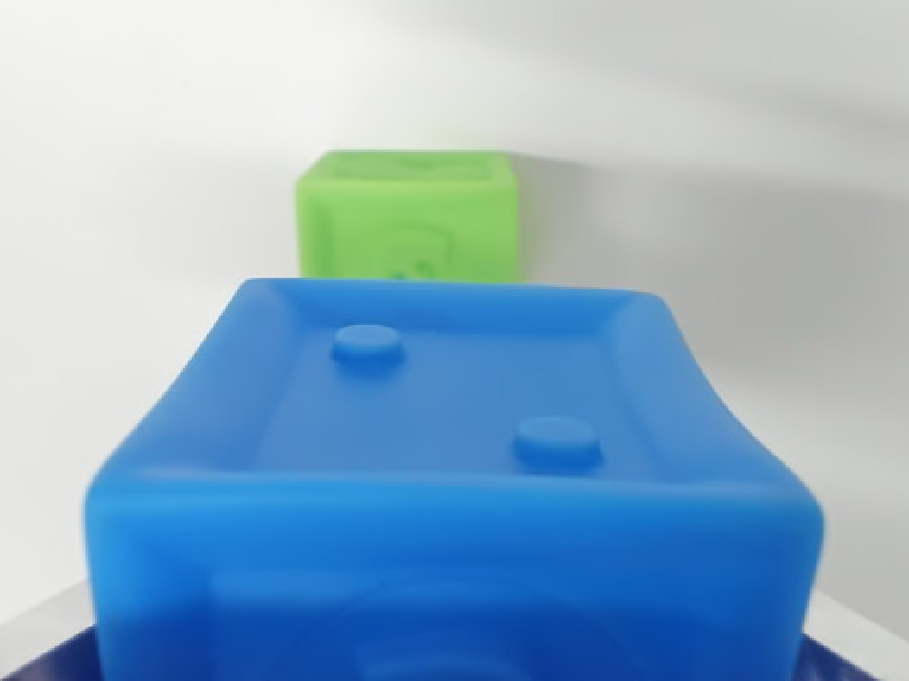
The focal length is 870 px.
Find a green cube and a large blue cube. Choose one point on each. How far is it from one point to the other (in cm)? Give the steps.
Green cube: at (379, 215), depth ≈ 21.3 cm
Large blue cube: at (344, 528), depth ≈ 6.8 cm
Difference across the image ≈ 3.8 cm
Depth difference = 21.3 - 6.8 = 14.5 cm
Distance = √(difference across the image² + depth difference²) = √(3.8² + 14.5²) = 15.0 cm
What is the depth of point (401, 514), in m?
0.07
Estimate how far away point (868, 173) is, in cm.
26.2
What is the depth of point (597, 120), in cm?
25.7
